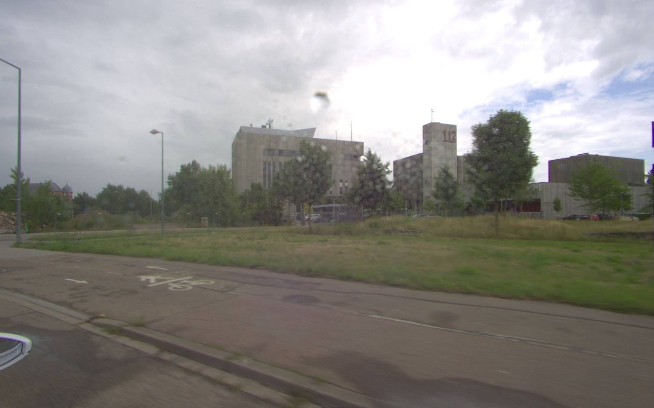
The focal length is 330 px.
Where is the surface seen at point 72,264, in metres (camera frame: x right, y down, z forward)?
(-7.42, 1.51, 9.74)

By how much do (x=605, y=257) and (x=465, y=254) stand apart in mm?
4387

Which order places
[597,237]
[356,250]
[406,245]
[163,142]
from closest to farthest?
[356,250] → [406,245] → [597,237] → [163,142]

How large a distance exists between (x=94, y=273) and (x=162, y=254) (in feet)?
9.90

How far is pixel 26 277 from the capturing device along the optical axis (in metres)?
7.76

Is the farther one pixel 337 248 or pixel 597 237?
pixel 597 237

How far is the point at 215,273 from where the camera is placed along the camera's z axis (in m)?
7.89

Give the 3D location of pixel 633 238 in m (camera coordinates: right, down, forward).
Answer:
(14.36, 1.29, 15.67)

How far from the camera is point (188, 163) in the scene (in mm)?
32345

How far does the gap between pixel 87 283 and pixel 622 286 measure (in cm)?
1054

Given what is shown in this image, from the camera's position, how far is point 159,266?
30.0 ft

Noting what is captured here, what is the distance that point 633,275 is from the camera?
7.33 metres

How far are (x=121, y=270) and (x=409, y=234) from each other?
1729cm

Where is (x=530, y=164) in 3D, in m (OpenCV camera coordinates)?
(10.98, -2.37, 18.09)

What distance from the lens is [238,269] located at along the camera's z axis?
839 cm

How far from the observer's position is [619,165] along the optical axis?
4263 centimetres

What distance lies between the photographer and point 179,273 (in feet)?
26.4

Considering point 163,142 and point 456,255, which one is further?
point 163,142

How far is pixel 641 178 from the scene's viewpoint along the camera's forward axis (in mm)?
51298

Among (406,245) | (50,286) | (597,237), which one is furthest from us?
(597,237)

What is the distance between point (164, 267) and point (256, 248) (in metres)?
5.04

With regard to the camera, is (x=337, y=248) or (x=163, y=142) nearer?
(x=337, y=248)

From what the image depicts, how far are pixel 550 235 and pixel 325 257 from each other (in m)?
13.9
